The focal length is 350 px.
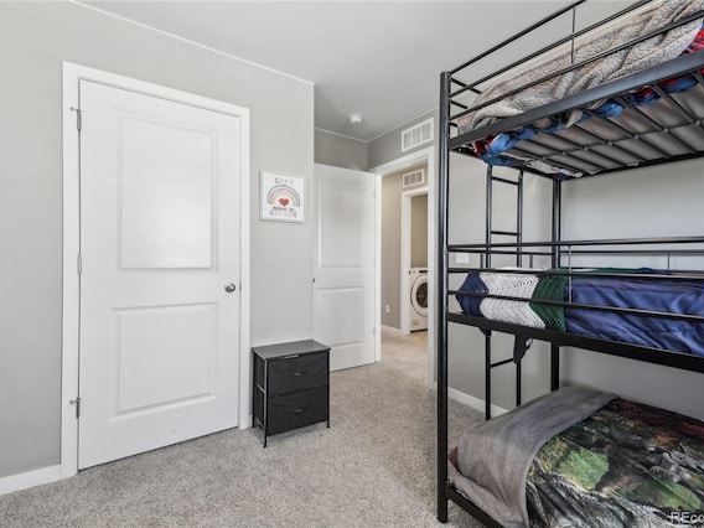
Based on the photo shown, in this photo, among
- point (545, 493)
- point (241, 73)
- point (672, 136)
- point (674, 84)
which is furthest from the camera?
point (241, 73)

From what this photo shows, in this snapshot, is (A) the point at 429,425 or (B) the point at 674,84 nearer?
(B) the point at 674,84

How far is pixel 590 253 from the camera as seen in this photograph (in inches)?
69.2

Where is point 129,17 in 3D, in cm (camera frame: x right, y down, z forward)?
(-126, -139, 197)

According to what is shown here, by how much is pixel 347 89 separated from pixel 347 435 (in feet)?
8.23

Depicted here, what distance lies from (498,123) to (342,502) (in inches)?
67.5

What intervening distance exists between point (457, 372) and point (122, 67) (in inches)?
119

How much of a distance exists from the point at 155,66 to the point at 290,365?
1.97m

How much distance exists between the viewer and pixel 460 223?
9.02 feet

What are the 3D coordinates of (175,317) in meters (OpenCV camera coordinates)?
(-1.07, 0.33, 2.11)

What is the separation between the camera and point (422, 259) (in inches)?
214

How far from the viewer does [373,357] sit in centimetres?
370

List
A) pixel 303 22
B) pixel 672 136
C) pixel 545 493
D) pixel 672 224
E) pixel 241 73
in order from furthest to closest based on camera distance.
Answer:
pixel 241 73 > pixel 303 22 > pixel 672 224 > pixel 672 136 > pixel 545 493

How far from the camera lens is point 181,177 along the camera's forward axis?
6.98ft

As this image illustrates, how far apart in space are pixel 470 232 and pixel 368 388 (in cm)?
155

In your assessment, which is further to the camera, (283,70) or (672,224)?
(283,70)

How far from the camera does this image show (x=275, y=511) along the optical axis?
1.54m

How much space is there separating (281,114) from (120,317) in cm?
169

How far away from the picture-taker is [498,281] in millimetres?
1358

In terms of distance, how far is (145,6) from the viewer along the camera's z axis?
1878 millimetres

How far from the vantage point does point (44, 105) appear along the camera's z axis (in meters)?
1.77

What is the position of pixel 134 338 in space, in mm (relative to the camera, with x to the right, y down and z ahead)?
(-1241, 428, 1994)
